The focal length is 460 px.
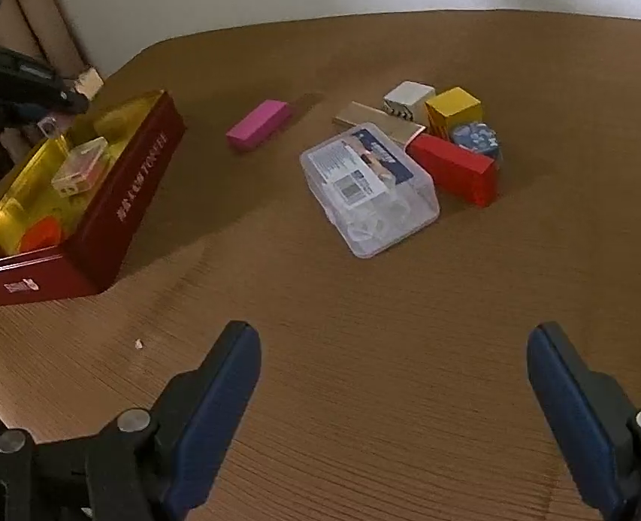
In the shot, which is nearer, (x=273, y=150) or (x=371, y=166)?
(x=371, y=166)

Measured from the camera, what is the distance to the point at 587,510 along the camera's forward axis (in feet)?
0.518

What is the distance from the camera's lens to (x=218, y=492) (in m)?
0.221

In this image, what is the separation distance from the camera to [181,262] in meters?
0.345

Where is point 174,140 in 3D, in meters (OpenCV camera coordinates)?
(-0.156, -0.119, 0.460)

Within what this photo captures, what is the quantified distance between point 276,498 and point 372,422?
63 millimetres

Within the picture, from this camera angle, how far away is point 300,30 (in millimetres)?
586

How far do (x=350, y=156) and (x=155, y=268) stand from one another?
172mm

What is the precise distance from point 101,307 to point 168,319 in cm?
7.2

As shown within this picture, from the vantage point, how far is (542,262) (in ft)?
0.814

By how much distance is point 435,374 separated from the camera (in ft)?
0.751

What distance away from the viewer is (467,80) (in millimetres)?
391

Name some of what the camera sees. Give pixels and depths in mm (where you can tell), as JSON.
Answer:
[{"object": "clear plastic box", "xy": [370, 189]}, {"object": "pink block", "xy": [259, 125], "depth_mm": 420}, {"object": "white cube", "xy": [409, 101], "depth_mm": 341}, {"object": "tin", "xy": [130, 201], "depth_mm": 381}, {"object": "yellow block", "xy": [455, 110], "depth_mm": 315}, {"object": "red block", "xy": [453, 171], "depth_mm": 291}]

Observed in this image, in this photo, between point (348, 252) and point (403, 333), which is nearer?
point (403, 333)

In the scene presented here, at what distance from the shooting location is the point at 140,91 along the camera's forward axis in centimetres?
62.2

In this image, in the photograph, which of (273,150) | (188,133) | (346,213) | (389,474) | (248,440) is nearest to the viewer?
(389,474)

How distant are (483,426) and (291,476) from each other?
0.097m

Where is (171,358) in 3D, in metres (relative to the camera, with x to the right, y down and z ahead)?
(-0.097, 0.065, 0.286)
